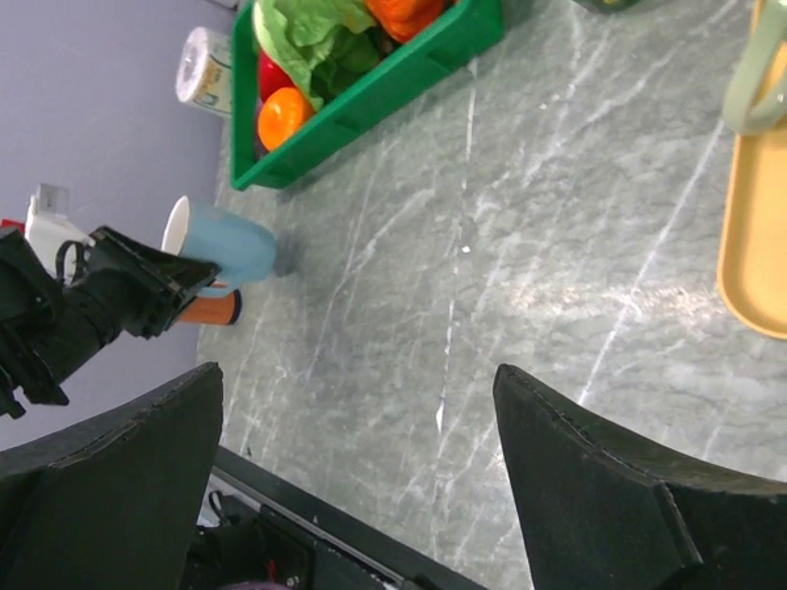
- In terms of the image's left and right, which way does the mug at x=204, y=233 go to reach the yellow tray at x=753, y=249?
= right
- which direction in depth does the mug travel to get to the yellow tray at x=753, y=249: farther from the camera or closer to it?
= closer
